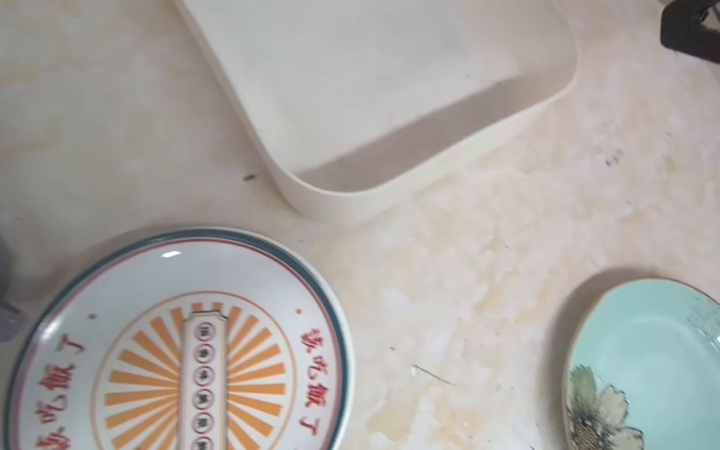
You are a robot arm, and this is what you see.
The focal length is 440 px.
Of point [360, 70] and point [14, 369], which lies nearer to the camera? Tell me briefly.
Point [14, 369] is nearer the lens.
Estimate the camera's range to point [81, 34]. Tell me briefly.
I'd say 36.9 cm.
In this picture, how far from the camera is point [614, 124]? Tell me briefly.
I'd say 41.1 cm.
